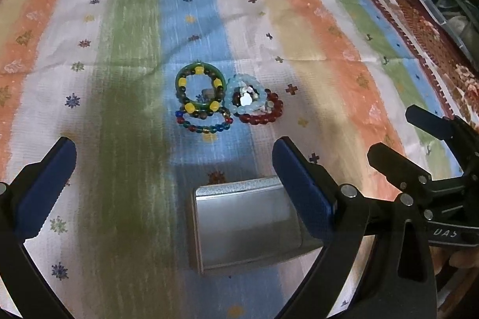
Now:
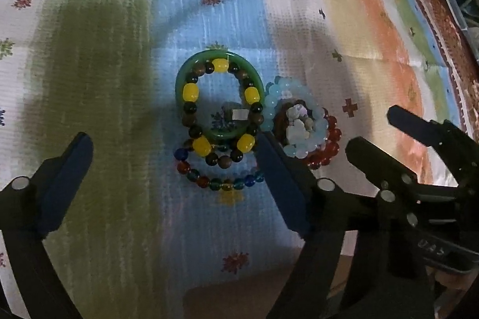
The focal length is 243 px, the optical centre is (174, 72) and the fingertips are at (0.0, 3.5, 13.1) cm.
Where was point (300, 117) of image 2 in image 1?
[248, 92]
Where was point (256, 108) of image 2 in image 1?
[219, 88]
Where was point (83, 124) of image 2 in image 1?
[126, 102]
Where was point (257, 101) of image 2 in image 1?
[220, 85]
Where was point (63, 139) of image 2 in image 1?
[116, 110]
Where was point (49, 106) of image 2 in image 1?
[107, 94]
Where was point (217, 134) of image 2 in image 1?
[199, 103]
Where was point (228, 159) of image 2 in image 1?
[204, 113]
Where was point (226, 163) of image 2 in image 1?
[204, 116]
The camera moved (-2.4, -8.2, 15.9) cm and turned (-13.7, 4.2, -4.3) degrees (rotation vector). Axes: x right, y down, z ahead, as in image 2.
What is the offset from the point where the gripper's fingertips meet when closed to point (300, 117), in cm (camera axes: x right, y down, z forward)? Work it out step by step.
Match in image 1: (248, 92)
Lens distortion: significant, but it mostly cancels in the depth
With the camera's turn undone = (248, 92) rotated by (13.7, -4.2, 4.3) degrees = (230, 39)
Shift in y = 39 - 117 = -78 px
Pixels from centre = 39 - 72 = -33 px
Depth = (focal length * move down - pixels from centre * move ahead) / shift = (243 * (-8.2) - (-33) * 15.9) / (-78) = (-1992.6 - (-524.7)) / (-78) = -1467.9 / (-78) = 18.8 cm
Right of the camera ≈ 11.0 cm
Down from the camera ≈ 3.9 cm
From the fingertips = (right, down, depth) - fingertips = (11.0, 3.9, 18.8) - (0.0, 3.5, 13.1) = (11.0, 0.4, 5.7) cm
Would the fingertips close on that exact spot? no
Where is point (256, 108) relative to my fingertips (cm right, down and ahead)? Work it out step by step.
Match in image 1: (219, 88)
Lens distortion: small
With the camera's turn undone = (219, 88) rotated by (13.7, -4.2, 4.3) degrees = (202, 32)
Shift in y = 32 - 108 = -76 px
Pixels from centre = 32 - 72 = -40 px
Depth = (focal length * move down - pixels from centre * move ahead) / shift = (243 * (-8.2) - (-40) * 15.9) / (-76) = (-1992.6 - (-636)) / (-76) = -1356.6 / (-76) = 17.8 cm
Right of the camera ≈ 6.4 cm
Down from the camera ≈ 2.8 cm
From the fingertips = (right, down, depth) - fingertips = (6.4, 2.8, 17.8) - (0.0, 3.5, 13.1) = (6.4, -0.7, 4.7) cm
Would the fingertips close on that exact spot? no
